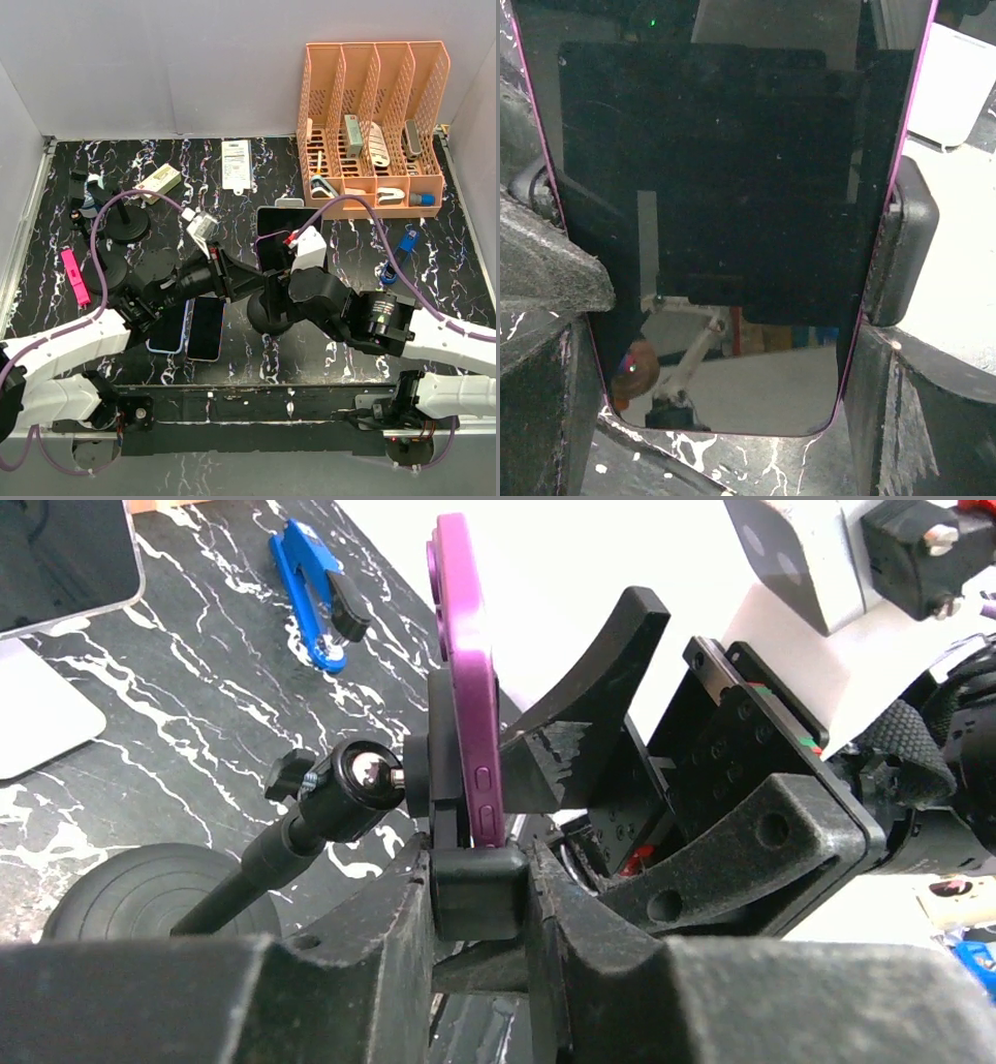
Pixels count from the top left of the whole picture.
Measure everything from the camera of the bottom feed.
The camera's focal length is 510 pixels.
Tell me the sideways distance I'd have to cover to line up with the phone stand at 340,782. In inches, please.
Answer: left: 1.9 inches
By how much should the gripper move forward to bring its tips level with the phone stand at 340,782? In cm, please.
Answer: about 3.1 centimeters
